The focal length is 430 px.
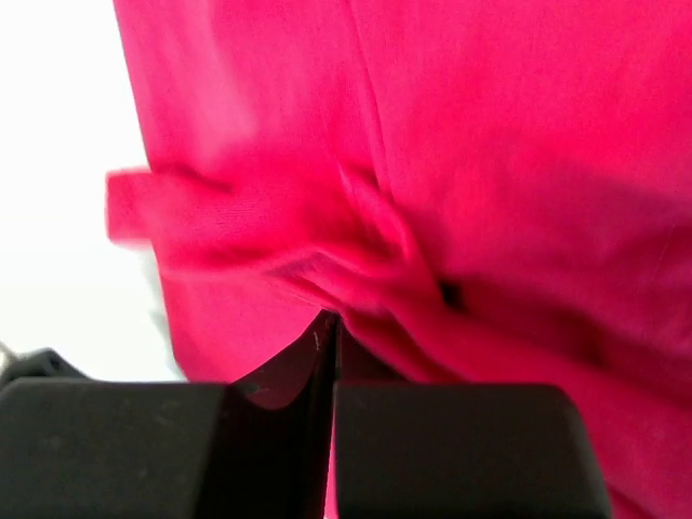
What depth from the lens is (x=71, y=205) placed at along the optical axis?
23.5 cm

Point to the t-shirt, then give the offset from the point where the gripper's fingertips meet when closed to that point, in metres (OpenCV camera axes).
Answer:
[487, 141], offset (0.034, -0.044, -0.058)

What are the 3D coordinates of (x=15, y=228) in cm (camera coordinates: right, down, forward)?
(-24.5, -2.0, 30.2)

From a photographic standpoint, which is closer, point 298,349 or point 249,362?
point 298,349

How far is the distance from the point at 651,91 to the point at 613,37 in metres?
0.012

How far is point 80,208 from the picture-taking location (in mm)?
231

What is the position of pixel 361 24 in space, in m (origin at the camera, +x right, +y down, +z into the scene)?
(0.001, -0.052, 0.095)

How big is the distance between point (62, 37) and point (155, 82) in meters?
0.058

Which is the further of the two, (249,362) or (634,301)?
(249,362)

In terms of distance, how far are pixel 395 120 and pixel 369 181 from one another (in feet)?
0.062

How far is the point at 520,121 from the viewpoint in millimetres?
87

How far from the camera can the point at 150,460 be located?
30 mm

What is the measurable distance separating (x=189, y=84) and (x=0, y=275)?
1.206 ft

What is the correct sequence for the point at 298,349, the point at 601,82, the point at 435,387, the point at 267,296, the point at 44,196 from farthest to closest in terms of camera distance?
the point at 44,196, the point at 267,296, the point at 298,349, the point at 601,82, the point at 435,387

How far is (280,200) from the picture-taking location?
127 millimetres

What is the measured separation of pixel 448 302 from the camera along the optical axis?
0.112 metres

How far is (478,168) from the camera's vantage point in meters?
0.094

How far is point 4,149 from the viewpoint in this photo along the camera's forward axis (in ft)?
0.806
